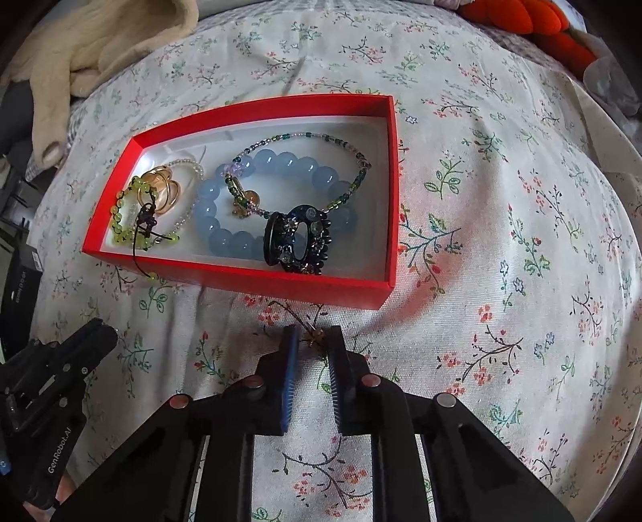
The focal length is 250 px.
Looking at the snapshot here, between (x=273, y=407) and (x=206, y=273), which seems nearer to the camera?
(x=273, y=407)

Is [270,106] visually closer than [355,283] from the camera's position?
No

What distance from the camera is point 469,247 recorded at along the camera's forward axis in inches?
4.85

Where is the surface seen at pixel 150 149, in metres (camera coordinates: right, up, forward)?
(-0.122, 0.090, 0.137)

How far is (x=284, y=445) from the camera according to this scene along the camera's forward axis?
0.11 m

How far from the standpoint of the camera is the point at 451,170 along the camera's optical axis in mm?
141

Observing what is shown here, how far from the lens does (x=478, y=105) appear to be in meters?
0.16

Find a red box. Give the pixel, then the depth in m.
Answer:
(240, 276), 0.086 m

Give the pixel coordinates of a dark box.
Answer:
(20, 281)

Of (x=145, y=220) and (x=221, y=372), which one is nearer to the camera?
(x=145, y=220)

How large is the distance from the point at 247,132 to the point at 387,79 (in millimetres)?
178

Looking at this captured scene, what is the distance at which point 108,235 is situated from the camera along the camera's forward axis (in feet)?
0.40

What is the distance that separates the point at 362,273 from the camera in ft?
0.28

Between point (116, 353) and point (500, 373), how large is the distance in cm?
26.5

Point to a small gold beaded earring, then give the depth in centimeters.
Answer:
[315, 336], 12.2 centimeters

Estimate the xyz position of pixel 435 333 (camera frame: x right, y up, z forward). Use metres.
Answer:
(0.062, -0.031, 0.113)

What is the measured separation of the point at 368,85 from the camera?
17.9 cm

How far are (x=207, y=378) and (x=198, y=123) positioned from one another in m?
0.16

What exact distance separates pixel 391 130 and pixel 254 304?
4.36 inches

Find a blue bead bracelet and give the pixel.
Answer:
(280,160)

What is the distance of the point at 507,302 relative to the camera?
11.3 cm
